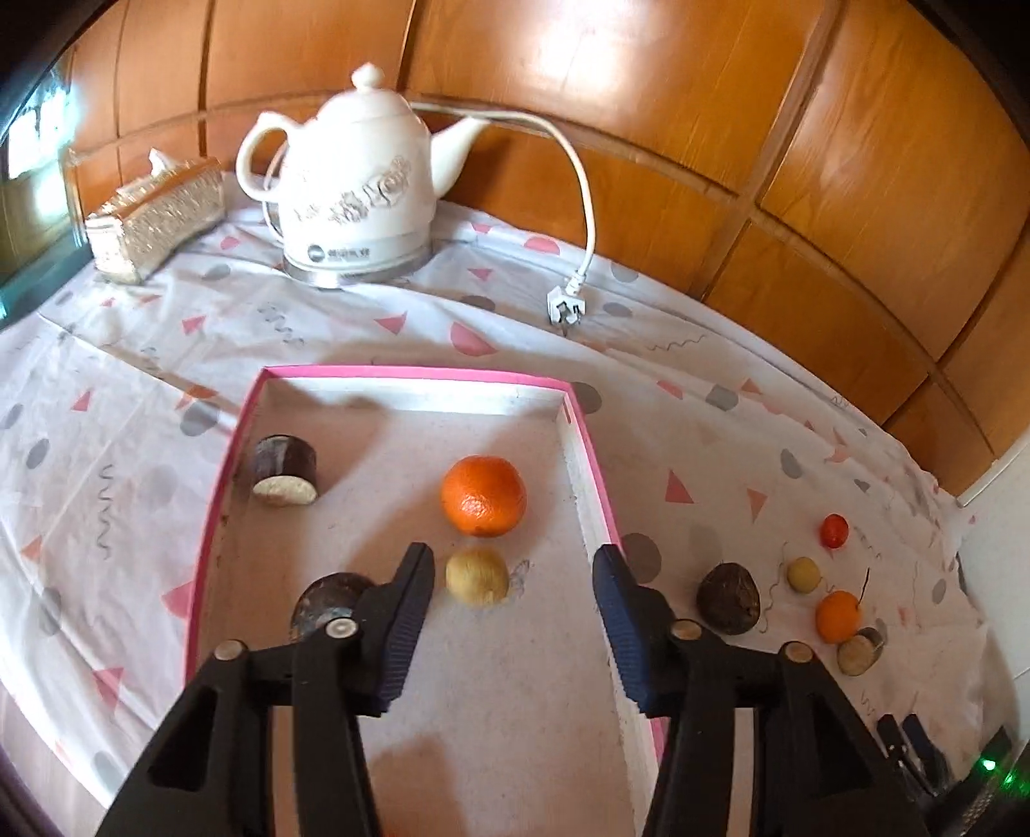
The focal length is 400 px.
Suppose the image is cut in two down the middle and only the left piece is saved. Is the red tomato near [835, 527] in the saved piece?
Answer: no
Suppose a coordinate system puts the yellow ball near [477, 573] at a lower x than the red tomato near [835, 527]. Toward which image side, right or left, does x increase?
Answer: right
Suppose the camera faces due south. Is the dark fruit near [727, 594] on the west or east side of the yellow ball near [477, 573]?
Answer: west
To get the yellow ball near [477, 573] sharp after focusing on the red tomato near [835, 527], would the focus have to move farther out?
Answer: no
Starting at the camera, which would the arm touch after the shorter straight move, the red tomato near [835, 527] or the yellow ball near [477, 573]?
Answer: the yellow ball
